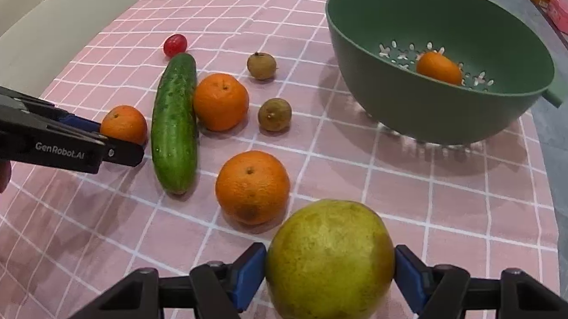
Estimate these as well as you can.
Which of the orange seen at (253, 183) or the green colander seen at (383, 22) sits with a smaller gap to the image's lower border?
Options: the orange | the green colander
the orange
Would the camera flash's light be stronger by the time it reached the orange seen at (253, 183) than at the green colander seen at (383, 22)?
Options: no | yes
yes
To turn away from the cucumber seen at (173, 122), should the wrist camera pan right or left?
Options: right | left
right
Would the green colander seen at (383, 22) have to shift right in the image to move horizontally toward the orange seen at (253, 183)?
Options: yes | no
no
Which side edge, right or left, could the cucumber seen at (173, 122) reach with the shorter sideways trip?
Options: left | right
left
